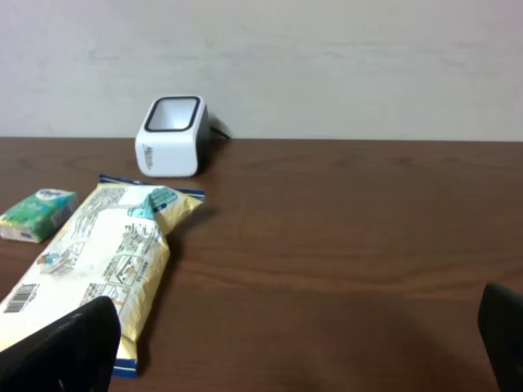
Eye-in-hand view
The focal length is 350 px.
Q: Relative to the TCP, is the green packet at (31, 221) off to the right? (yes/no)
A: no
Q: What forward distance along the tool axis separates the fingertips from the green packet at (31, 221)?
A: 25.8 cm ahead.
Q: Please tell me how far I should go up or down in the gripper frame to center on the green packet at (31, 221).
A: Move the gripper 11.2 cm down.
